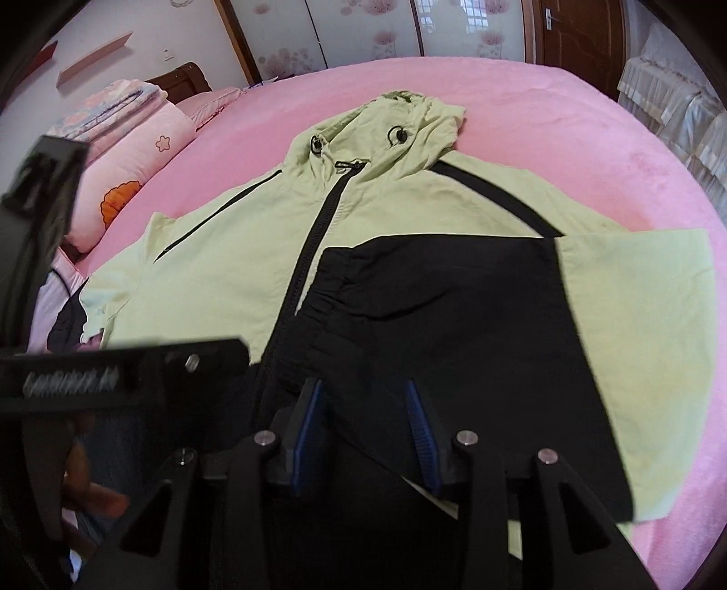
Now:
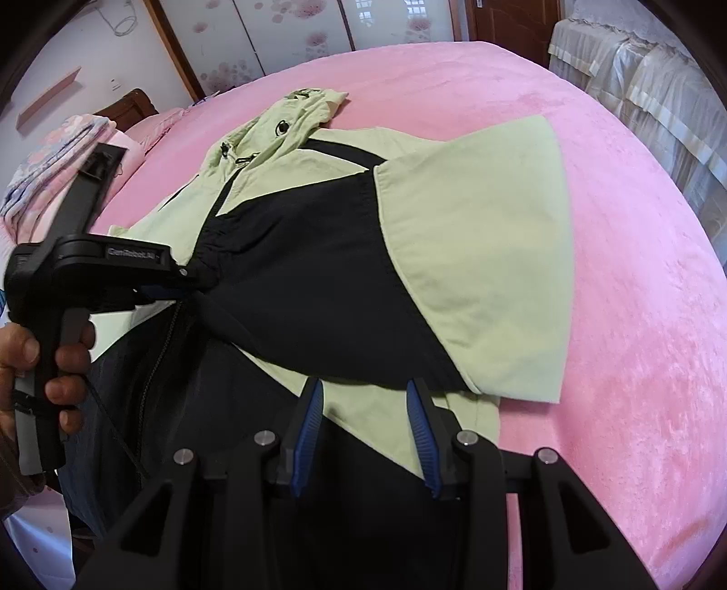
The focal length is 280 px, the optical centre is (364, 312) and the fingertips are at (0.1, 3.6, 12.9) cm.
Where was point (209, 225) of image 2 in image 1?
[325, 261]
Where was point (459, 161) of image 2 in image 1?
[640, 264]
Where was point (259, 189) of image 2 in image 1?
[382, 214]
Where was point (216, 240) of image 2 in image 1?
[340, 293]
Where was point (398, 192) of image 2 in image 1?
[586, 283]
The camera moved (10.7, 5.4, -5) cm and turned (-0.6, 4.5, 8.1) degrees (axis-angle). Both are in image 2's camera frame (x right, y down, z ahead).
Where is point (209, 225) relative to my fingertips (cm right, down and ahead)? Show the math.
In image 1: (325, 261)
Lens distortion: too large to triangulate
Estimated depth ≈ 23.7 cm
Right of the camera ≈ -15.4 cm
Down from the camera ≈ -8.7 cm
Offset = (right, down, depth) - fingertips = (-15.4, -8.7, 23.7) - (0.1, 3.6, 12.9) = (-15.5, -12.3, 10.8) cm
Between the fingers? no
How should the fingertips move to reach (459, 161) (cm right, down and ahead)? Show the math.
In image 1: (640, 264)
Lens distortion: too large to triangulate
Estimated depth ≈ 18.9 cm
Right of the camera ≈ 7.5 cm
Down from the camera ≈ -11.9 cm
Offset = (right, down, depth) - fingertips = (7.5, -11.9, 18.9) - (0.1, 3.6, 12.9) = (7.4, -15.5, 6.0) cm
Between the fingers? no
